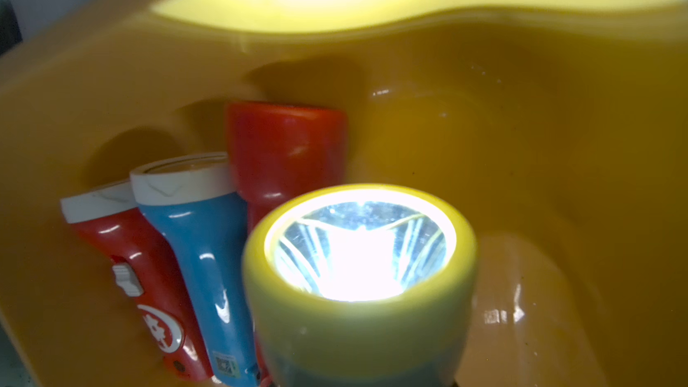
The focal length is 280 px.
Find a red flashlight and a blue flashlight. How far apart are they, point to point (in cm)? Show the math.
Red flashlight: pixel (102, 214), depth ≈ 12.7 cm
Blue flashlight: pixel (190, 202), depth ≈ 11.0 cm
Offset across the image ≈ 5.1 cm
Depth offset = 12.7 - 11.0 = 1.7 cm
Straight-line distance = √(offset across the image² + depth offset²) = √(5.1² + 1.7²) = 5.4 cm
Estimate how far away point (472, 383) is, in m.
0.14
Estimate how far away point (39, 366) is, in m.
0.13
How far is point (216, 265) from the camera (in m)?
0.13
